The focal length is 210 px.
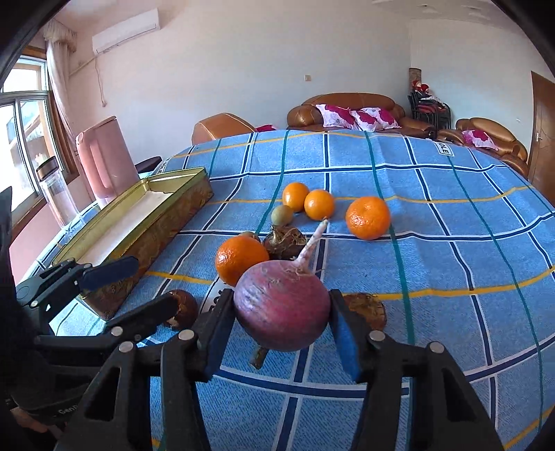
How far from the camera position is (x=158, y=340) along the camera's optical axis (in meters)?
0.150

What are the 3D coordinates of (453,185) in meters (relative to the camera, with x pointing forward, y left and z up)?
(0.250, -0.280, 0.087)

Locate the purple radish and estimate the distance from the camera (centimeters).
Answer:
(282, 307), 8.9 centimeters

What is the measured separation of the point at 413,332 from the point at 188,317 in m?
0.179

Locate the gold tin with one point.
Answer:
(145, 211)

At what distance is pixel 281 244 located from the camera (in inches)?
7.64

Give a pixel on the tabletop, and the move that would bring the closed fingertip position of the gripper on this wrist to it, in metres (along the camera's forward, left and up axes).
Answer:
(450,243), offset (0.055, -0.193, 0.031)

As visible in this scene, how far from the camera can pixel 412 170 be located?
28.8 centimetres

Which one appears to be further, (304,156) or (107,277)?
(304,156)

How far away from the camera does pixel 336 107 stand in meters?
2.103

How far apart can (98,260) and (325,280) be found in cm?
34.3

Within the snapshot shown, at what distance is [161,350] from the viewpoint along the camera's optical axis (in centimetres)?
6.4

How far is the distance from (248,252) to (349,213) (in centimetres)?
11.2

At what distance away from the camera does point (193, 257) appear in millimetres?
233

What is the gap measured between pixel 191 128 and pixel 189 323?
2.538 m

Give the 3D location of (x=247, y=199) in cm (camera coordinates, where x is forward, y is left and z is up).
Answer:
(32.6, 5.1, 6.1)

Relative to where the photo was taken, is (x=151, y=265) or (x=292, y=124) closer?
(x=151, y=265)

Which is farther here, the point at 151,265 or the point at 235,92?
the point at 235,92

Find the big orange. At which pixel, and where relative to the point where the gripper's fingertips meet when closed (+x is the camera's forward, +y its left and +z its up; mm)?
(240,261), offset (38, 32, 19)

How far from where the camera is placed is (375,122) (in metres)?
2.159

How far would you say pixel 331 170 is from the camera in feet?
1.099
